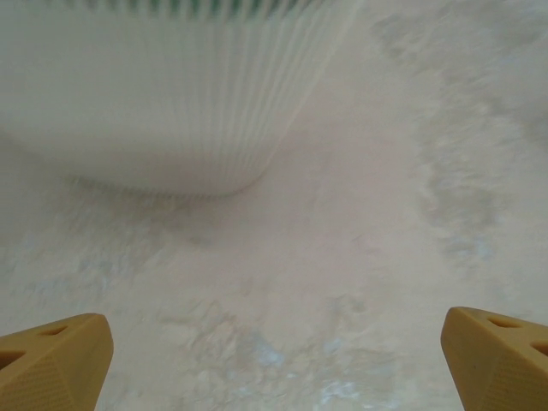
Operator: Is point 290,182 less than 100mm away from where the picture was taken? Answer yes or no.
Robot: no
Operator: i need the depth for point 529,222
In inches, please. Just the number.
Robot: 13.3
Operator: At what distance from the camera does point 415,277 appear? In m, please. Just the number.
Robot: 0.296
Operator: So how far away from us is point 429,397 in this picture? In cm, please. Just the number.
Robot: 26.6
